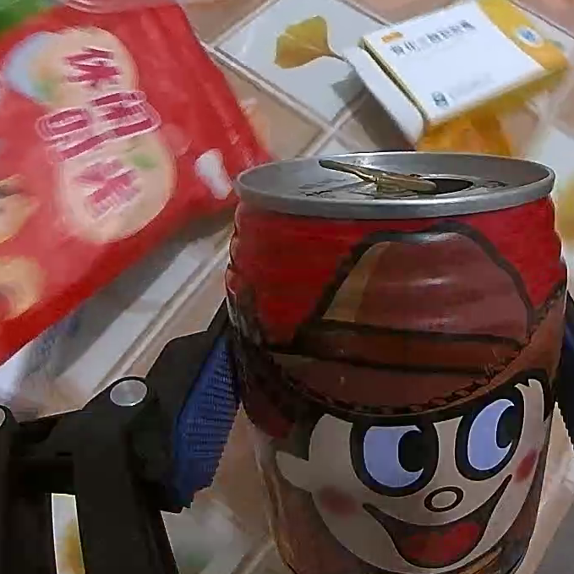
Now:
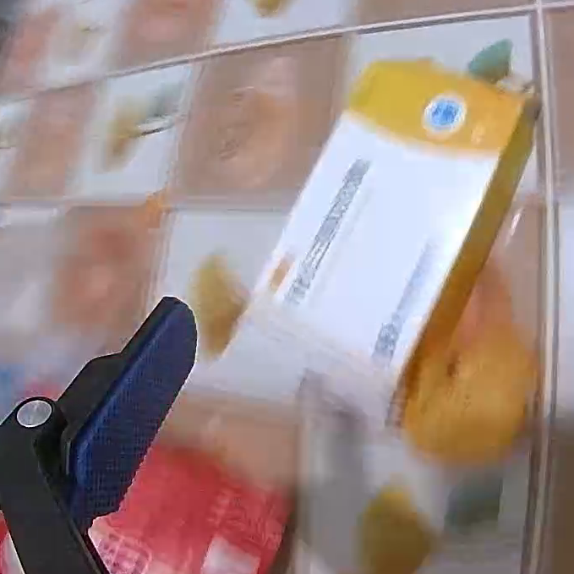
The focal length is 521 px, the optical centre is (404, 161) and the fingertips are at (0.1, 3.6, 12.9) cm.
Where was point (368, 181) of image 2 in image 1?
[469, 35]
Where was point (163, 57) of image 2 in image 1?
out of view
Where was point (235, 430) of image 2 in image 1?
[264, 115]
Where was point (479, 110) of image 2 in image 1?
[548, 47]
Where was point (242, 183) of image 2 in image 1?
out of view
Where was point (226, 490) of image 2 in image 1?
[242, 132]
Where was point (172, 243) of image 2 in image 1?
out of view
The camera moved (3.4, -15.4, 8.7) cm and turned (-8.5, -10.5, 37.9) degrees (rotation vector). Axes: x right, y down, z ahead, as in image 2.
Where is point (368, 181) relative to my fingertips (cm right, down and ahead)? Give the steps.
In image 1: (469, 35)
Lens distortion: small
With the camera's turn undone = (469, 35) rotated by (8.5, 10.5, -37.9) degrees = (442, -96)
Disparity in y = -96 - 181 = -277 px
Pixels from centre = -96 - 161 = -257 px
Depth = (focal length × move down - pixels from centre × move ahead) / disparity = (521 × (-15.4) - (-257) × 8.7) / (-277) = (-8023.4 - (-2235.9)) / (-277) = -5787.5 / (-277) = 20.9 cm
Right of the camera = (x - centre x) × depth / focal length = (368 - 404) × 20.9 / 521 = -1.4 cm
Down from the camera = (y - centre y) × depth / focal length = (181 - 161) × 20.9 / 521 = 0.8 cm
From the fingertips = (right, down, depth) - fingertips = (-1.4, 0.8, 20.9) - (0.1, 3.6, 12.9) = (-1.5, -2.8, 8.0) cm
Between the fingers? no
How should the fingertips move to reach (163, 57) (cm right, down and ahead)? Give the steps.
In image 1: out of view, so can't triangulate
Depth ≈ 31.6 cm
Right of the camera ≈ -16.1 cm
Down from the camera ≈ -6.9 cm
From the fingertips = (right, down, depth) - fingertips = (-16.1, -6.9, 31.6) - (0.1, 3.6, 12.9) = (-16.2, -10.5, 18.7) cm
Between the fingers? no
